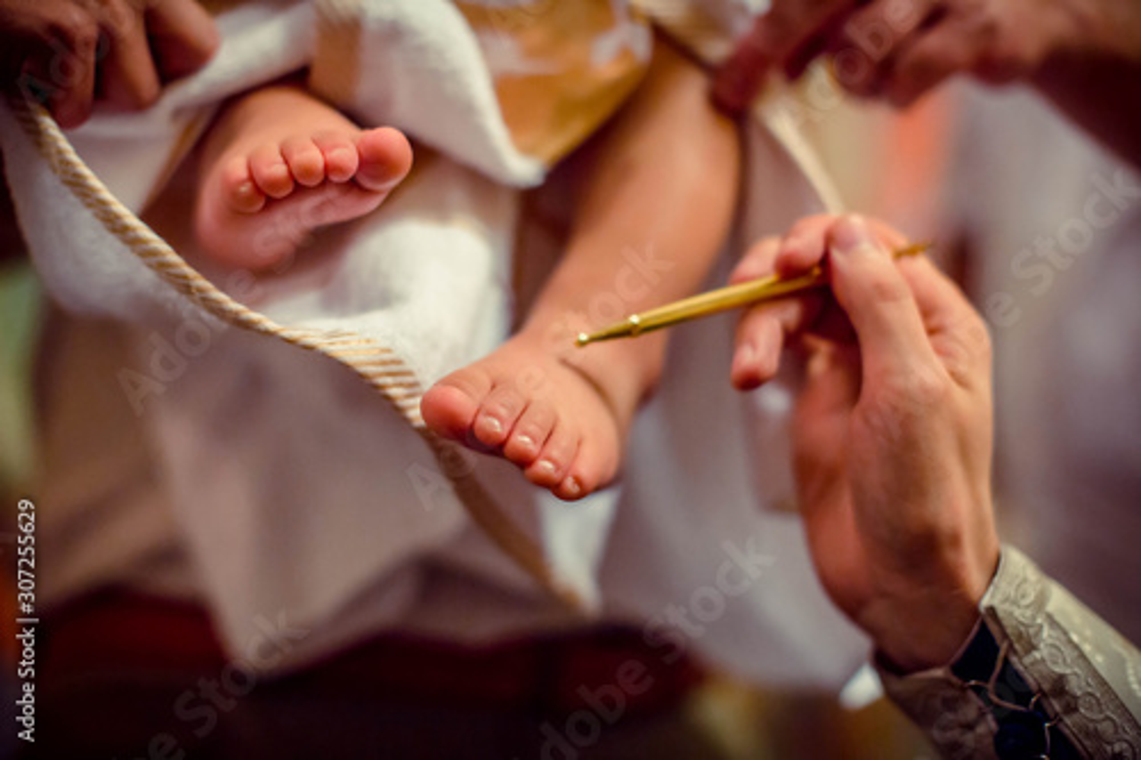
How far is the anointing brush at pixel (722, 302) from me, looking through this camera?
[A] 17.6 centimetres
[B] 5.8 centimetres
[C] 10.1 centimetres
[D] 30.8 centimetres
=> D
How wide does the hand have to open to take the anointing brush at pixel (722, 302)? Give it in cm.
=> 0.7 centimetres
